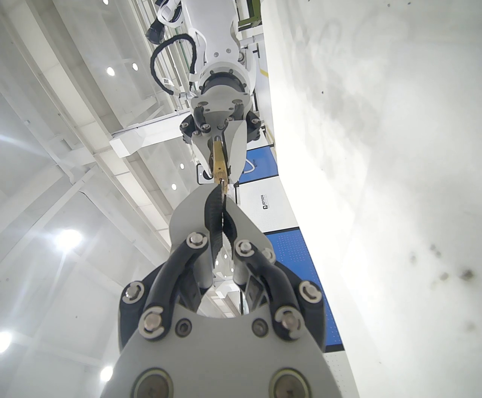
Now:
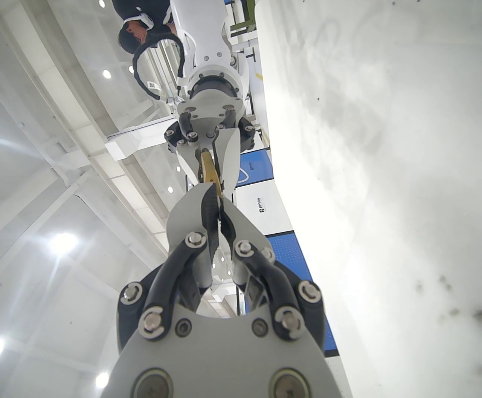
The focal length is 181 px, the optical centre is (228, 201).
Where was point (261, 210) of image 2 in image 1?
[265, 207]
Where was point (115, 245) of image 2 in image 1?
[120, 242]
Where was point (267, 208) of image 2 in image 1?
[270, 205]
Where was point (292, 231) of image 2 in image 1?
[297, 227]
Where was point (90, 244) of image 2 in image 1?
[95, 240]
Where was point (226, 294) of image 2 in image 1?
[229, 290]
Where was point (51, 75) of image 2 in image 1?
[56, 73]
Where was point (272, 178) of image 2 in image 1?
[276, 174]
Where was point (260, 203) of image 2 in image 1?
[263, 200]
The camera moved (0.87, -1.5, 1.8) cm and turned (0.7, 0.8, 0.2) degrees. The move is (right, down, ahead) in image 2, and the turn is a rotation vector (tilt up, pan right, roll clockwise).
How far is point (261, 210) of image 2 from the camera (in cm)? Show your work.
Match in image 1: (265, 207)
Lens distortion: small
Corrected for the turn = (265, 207) rotated by (-0.7, -0.8, -0.2) degrees = (262, 209)
Shift in x = 262 - 261 = 1 px, too small to triangulate
Depth by eye ≈ 318.8 cm
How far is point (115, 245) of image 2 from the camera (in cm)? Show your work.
Match in image 1: (120, 242)
Lens distortion: small
Corrected for the turn = (120, 242) rotated by (-0.7, -0.8, -0.2) degrees = (116, 245)
Shift in x = 116 - 115 = 1 px, too small to triangulate
Depth by eye ≈ 356.2 cm
